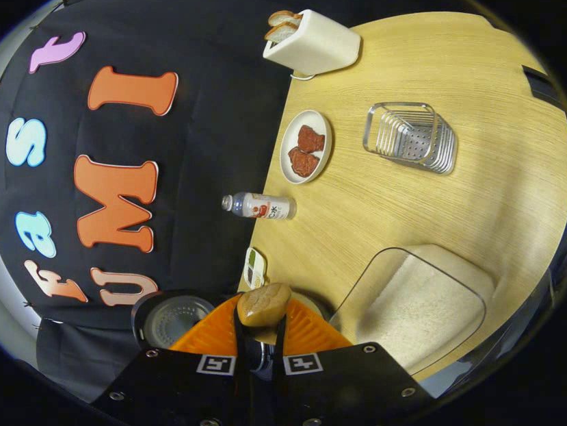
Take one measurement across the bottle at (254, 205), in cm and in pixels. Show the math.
True size ≈ 18.6 cm
Edge pixels: (221, 203), (295, 208)
Size in pixels = √((295 - 221)² + (208 - 203)²) = 74 px
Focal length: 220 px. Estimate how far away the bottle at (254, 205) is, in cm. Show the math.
Depth = focal length · true size / size in pixels = 220 · 18.6 / 74 = 55.3 cm
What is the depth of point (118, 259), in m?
0.708
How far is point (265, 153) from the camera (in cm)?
76.1
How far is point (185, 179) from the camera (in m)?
0.699
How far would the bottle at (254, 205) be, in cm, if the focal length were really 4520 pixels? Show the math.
Depth = focal length · true size / size in pixels = 4520 · 18.6 / 74 = 1136.1 cm
